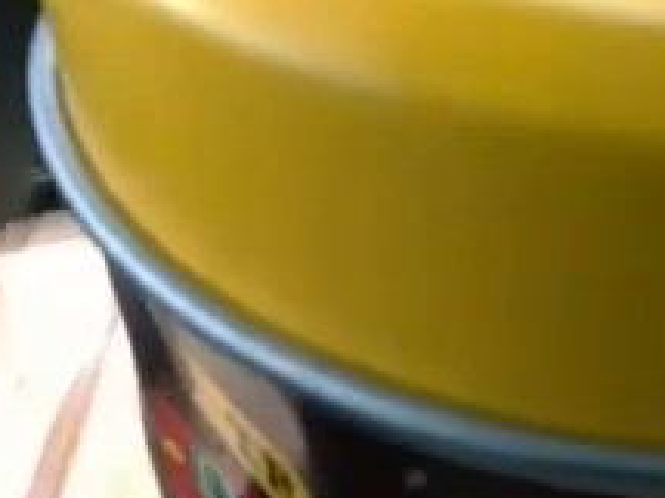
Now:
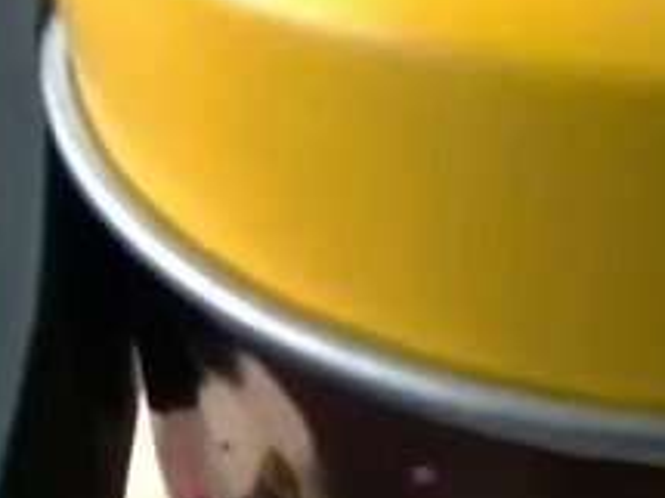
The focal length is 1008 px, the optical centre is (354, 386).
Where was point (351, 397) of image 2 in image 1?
moved
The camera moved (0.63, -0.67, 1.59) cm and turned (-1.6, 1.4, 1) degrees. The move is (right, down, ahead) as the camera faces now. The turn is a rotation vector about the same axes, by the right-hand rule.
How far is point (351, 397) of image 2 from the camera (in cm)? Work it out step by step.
Match in image 1: it moved, so can't triangulate
Estimated depth ~ 4.3 cm
